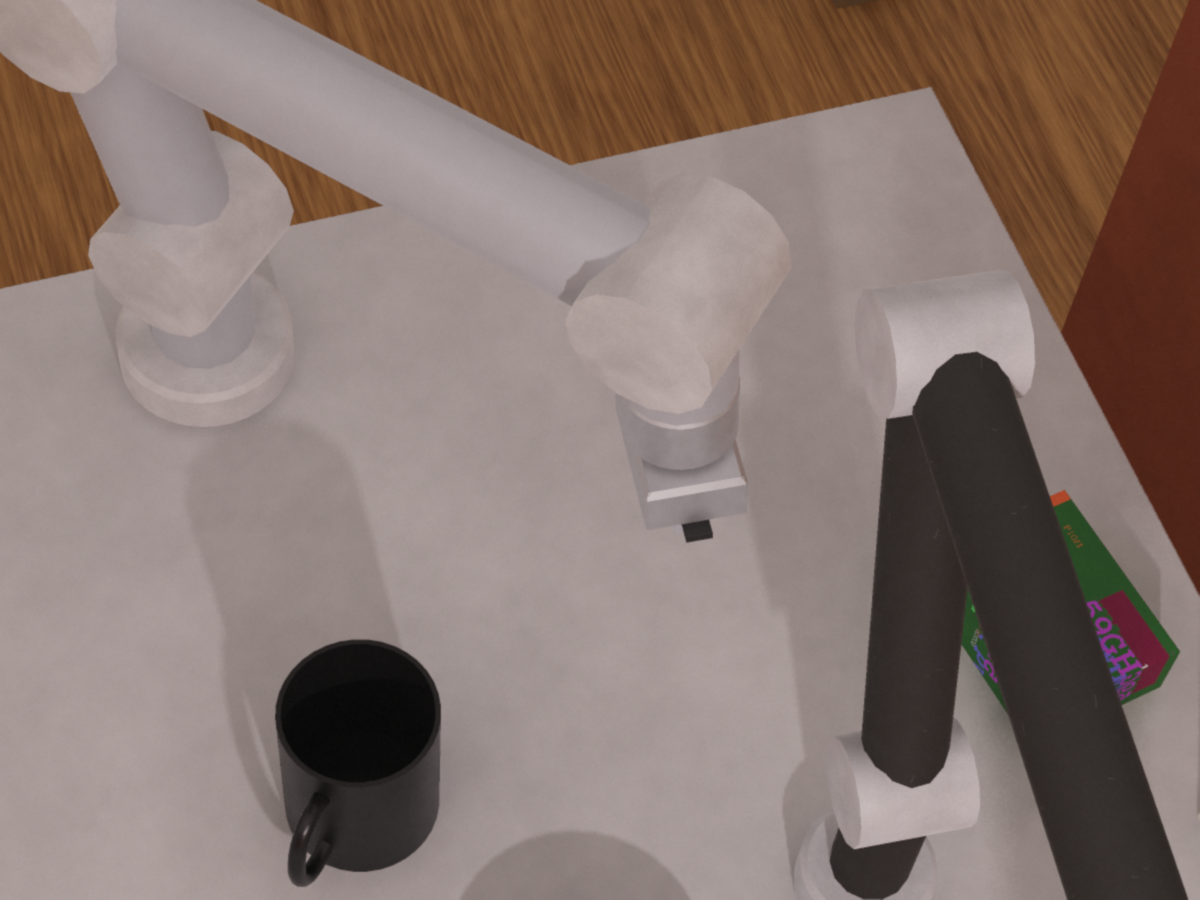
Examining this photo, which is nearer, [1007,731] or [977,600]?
[977,600]

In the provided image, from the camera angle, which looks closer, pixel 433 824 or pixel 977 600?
pixel 977 600

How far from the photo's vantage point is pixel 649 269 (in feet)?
3.936

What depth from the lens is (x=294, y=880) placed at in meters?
1.296

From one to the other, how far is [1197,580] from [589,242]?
916 mm

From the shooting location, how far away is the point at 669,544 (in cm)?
149.4

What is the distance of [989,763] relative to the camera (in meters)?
1.426

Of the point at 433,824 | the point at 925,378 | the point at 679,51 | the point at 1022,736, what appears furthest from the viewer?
the point at 679,51

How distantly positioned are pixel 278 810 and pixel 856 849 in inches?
13.21

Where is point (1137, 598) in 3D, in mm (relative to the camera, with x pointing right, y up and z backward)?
(324, -89, -1440)

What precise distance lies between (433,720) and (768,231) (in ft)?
1.086

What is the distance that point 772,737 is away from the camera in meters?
1.426

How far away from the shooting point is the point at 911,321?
3.457 feet

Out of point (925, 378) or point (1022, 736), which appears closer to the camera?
point (1022, 736)

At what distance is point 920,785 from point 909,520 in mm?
177

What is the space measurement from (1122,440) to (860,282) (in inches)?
19.92

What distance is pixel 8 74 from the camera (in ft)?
8.875

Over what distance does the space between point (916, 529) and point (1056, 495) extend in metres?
0.376

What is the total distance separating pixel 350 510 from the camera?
149.3 centimetres

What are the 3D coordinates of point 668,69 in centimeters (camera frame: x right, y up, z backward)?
(8.0, 44.2, -277.3)

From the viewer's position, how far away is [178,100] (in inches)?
52.75

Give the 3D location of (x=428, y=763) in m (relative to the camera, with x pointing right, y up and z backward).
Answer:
(-0.093, -0.170, -1.295)

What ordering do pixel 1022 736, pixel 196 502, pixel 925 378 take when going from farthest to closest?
1. pixel 196 502
2. pixel 925 378
3. pixel 1022 736
